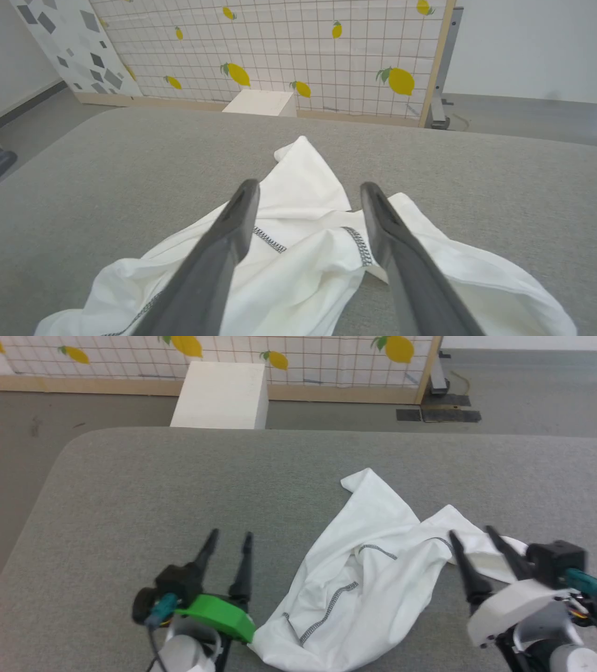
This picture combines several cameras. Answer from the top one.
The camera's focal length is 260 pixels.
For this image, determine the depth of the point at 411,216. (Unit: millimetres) Roughly 255 millimetres
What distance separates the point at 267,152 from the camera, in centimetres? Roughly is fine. Roughly 37 centimetres
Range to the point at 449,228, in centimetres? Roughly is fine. Roughly 25 centimetres
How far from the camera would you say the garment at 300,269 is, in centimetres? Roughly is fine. Roughly 18 centimetres
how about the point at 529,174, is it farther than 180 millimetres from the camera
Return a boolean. True
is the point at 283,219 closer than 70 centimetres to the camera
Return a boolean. True
